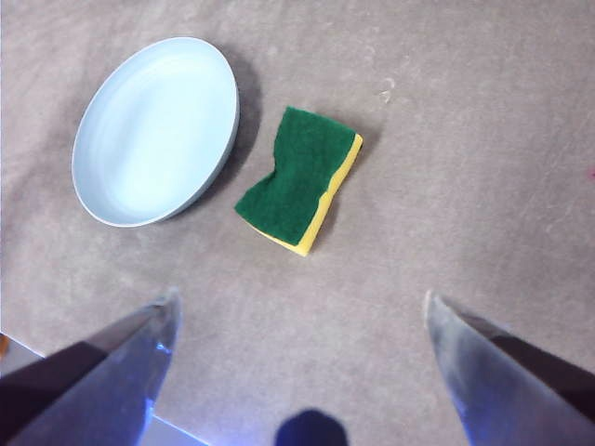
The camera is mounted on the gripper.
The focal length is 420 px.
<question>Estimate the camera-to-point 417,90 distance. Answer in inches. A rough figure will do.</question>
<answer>13</answer>
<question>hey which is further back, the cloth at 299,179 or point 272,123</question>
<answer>point 272,123</answer>
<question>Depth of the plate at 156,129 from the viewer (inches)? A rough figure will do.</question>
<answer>17</answer>
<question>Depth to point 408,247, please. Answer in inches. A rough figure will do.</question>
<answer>12</answer>
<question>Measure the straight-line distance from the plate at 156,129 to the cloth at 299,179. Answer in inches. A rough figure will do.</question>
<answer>8</answer>
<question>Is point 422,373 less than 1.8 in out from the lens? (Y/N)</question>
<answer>N</answer>
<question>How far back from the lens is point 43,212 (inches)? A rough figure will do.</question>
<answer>19</answer>
